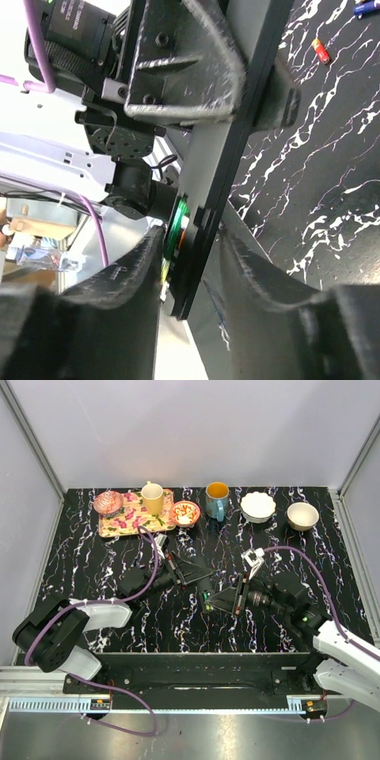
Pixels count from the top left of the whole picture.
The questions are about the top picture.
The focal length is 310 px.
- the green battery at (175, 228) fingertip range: 1.5 cm
